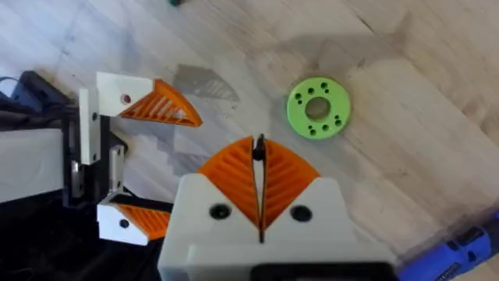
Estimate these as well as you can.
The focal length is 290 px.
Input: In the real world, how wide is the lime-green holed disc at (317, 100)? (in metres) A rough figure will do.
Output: 0.09 metres
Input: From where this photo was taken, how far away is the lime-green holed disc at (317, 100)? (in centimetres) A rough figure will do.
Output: 42 centimetres
